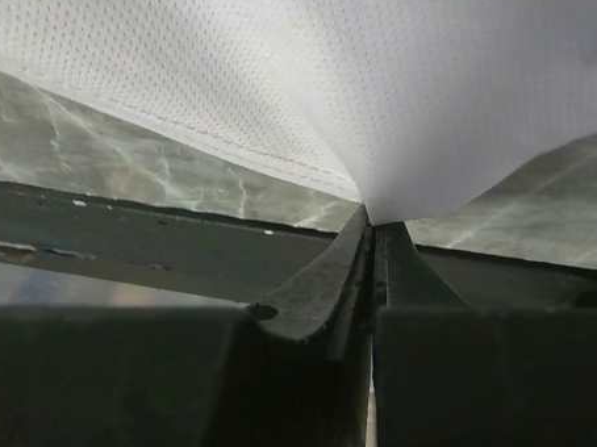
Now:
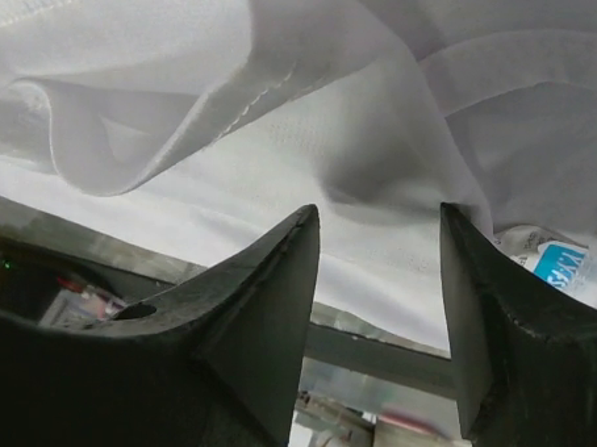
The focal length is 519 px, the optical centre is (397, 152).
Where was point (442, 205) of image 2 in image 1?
moved
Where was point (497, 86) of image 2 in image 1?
moved
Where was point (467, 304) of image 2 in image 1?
on the gripper
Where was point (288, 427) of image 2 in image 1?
on the gripper
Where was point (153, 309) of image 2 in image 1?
on the gripper
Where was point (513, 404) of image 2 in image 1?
on the gripper
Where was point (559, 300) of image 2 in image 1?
on the gripper
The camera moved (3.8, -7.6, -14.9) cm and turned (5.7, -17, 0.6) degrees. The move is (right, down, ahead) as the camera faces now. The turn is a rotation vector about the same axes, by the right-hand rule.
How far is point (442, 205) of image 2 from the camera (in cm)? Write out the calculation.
Same point in image 1: it moved, so can't triangulate
Depth ~ 13.8 cm
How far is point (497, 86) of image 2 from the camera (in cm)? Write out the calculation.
Same point in image 1: it moved, so can't triangulate
Depth ~ 10.0 cm
